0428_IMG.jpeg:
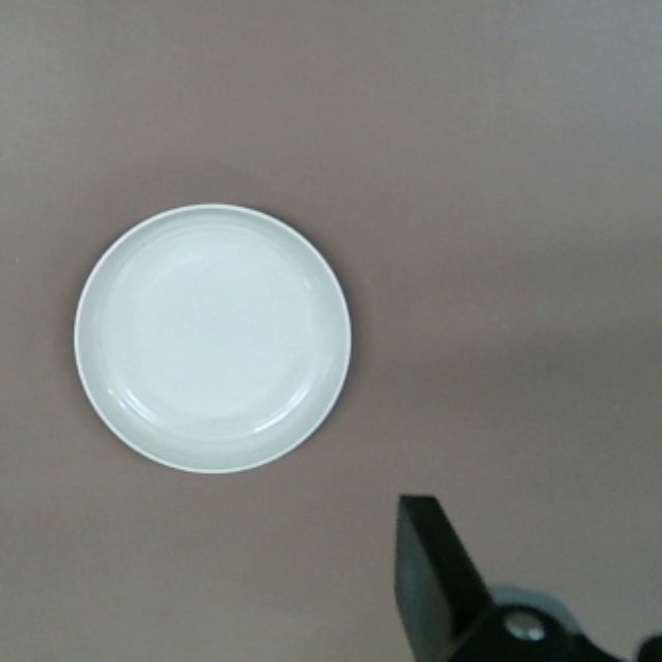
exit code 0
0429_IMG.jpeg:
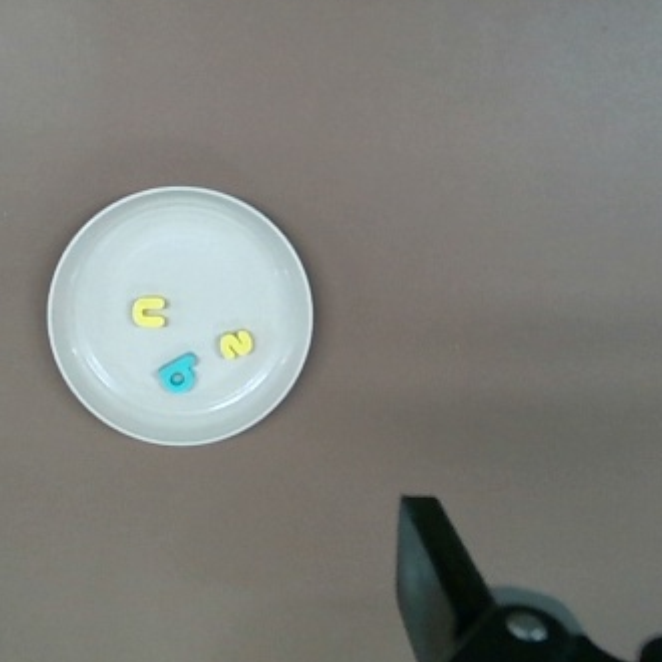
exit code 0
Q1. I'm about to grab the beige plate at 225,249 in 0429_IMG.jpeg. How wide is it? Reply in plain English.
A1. The width of the beige plate at 225,249 in 0429_IMG.jpeg is 7.9 inches.

